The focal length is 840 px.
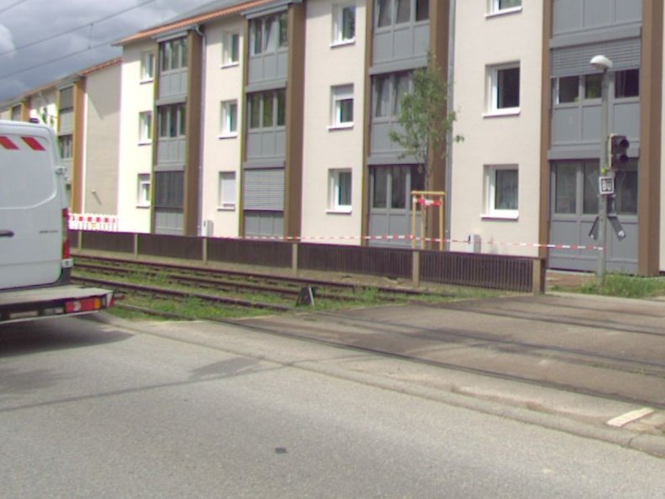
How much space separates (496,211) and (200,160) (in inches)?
613

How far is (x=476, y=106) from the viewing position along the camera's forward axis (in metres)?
22.2

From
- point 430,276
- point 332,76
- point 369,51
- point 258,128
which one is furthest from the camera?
point 258,128

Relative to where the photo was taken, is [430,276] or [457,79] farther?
[457,79]

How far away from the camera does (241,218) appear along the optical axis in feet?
102

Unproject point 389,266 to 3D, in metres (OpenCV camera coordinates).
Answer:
(1.11, 0.33, 16.57)

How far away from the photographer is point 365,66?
25.2 m

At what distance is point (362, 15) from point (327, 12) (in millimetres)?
1792

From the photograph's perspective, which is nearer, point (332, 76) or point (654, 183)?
point (654, 183)

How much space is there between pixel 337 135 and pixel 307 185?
2.26 meters

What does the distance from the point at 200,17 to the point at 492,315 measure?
89.7 ft

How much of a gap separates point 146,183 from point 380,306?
2819 cm

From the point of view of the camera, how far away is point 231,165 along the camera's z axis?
32.5 m

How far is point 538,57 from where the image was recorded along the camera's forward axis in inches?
802

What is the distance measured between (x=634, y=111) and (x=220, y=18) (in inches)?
749

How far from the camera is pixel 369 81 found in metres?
25.1

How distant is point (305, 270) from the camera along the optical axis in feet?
61.8

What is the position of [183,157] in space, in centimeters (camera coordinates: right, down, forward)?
(-572, -355, 3477)

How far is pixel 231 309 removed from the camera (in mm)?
13425

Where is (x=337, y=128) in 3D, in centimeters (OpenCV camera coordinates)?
(17, -374, 2715)

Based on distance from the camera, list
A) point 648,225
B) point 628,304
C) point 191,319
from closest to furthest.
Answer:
1. point 191,319
2. point 628,304
3. point 648,225

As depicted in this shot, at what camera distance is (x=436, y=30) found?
22776mm

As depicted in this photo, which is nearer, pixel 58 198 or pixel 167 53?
pixel 58 198
